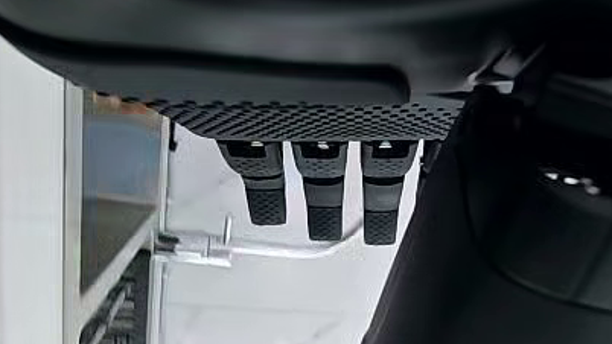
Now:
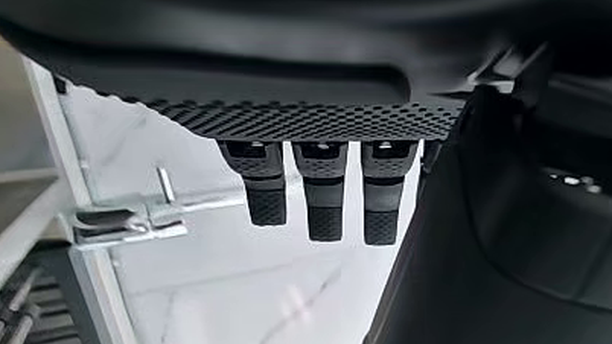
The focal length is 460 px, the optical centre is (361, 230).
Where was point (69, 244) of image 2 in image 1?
[150, 254]
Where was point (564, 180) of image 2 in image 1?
on the gripper
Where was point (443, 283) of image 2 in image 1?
on the gripper
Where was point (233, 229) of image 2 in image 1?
[260, 270]
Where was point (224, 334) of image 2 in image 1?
out of view
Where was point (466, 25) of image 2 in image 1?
on the gripper
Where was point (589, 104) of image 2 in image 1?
on the gripper
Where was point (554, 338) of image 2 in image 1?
on the gripper
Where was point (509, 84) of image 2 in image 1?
on the gripper
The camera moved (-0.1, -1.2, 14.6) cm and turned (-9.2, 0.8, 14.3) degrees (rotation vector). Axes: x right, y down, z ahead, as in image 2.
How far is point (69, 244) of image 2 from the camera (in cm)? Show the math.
Same point in image 1: (150, 254)
Lens distortion: small
Corrected for the turn = (150, 254) rotated by (9.2, -0.8, -14.3) degrees = (147, 233)
Shift in x = 147 − 69 = 78 px
Pixels from centre = 147 − 361 = -214 px
Depth = (focal length × move right − pixels from centre × move ahead) ÷ shift = (460 × (-0.1) − (-214) × 14.6) ÷ 78 = (-46 − (-3124.4)) ÷ 78 = 3078.4 ÷ 78 = 39.5 cm
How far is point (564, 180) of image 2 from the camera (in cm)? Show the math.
Same point in image 1: it moves with the camera, so can't triangulate
Estimated depth ≈ 5.6 cm
